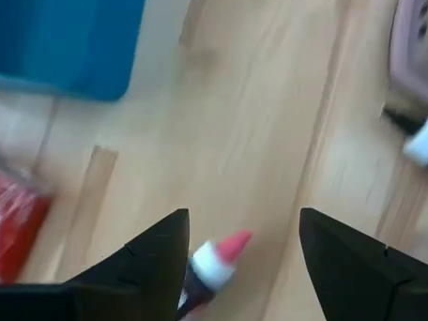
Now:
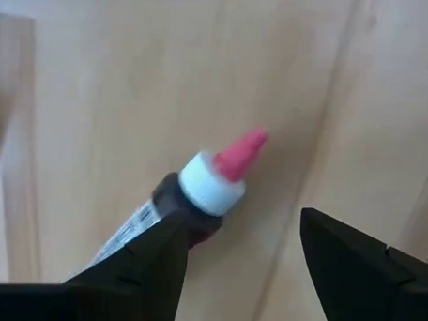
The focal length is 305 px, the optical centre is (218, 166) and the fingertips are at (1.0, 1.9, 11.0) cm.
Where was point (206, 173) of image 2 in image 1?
[211, 254]
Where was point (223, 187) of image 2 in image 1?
[221, 266]
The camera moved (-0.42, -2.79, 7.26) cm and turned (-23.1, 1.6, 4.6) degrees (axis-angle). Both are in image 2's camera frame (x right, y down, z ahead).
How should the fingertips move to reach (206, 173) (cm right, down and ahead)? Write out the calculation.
Same point in image 1: (211, 254)
Lens distortion: small
With the camera's turn undone = (211, 254) rotated by (23.1, -1.6, -4.6) degrees = (205, 129)
Parallax in y = 129 − 173 = -44 px
Pixels from centre = 129 − 166 = -37 px
Depth = (focal length × move down − pixels from centre × move ahead) ÷ parallax = (305 × (-2.79) − (-37) × 7.26) ÷ (-44) = (-850.95 − (-268.62)) ÷ (-44) = -582.33 ÷ (-44) = 13.2 cm
Right of the camera = (x − centre x) × depth ÷ focal length = (206 − 218) × 13.2 ÷ 305 = -0.5 cm
Down from the camera = (y − centre y) × depth ÷ focal length = (173 − 166) × 13.2 ÷ 305 = 0.3 cm
Offset = (right, down, depth) − fingertips = (-0.5, 0.3, 13.2) − (1.0, 1.9, 11.0) = (-1.5, -1.6, 2.2) cm
Is that point where the fingertips would close? no
